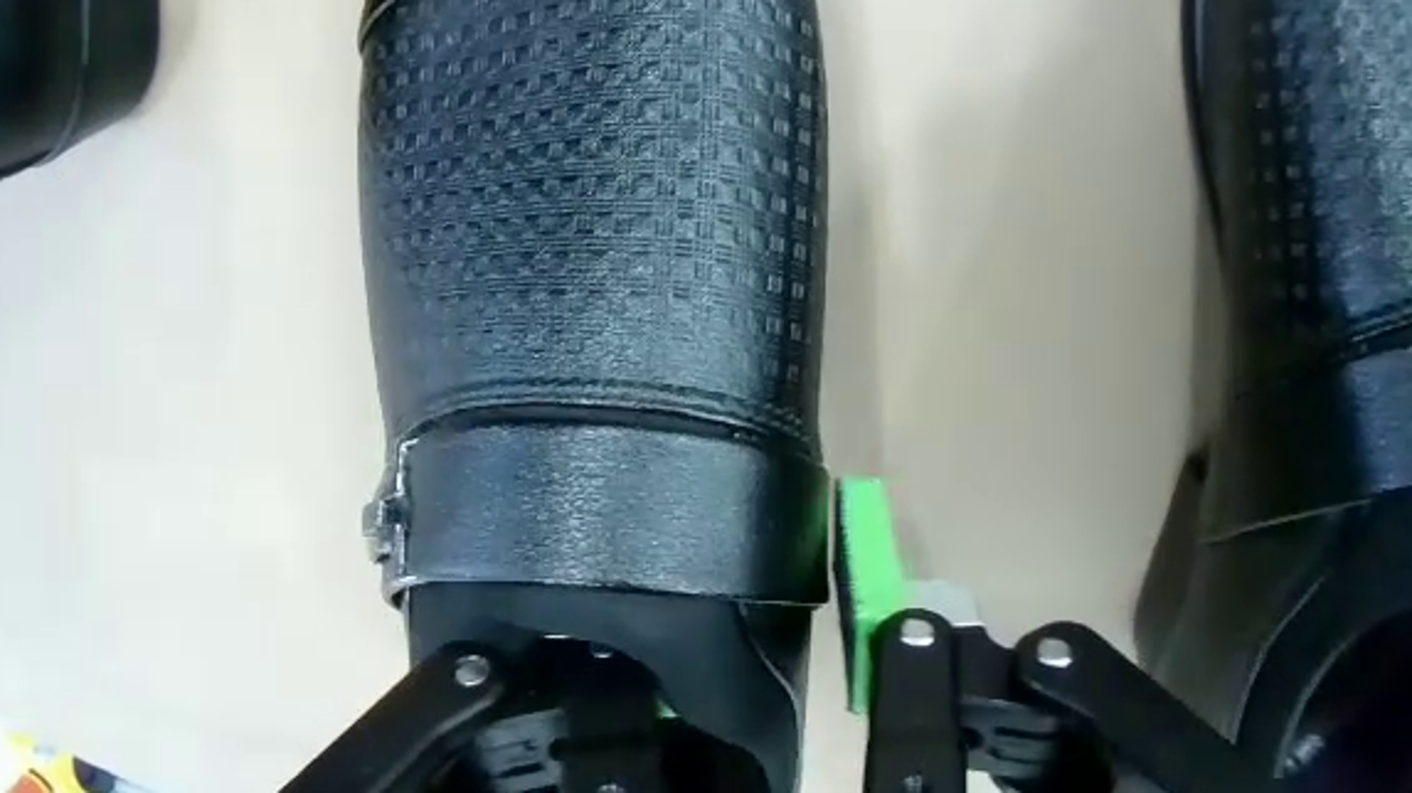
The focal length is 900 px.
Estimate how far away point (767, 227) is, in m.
0.127
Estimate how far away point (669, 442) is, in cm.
11.4
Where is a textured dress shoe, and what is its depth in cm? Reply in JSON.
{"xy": [595, 230], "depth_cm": 12.0}
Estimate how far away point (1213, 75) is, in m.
0.147
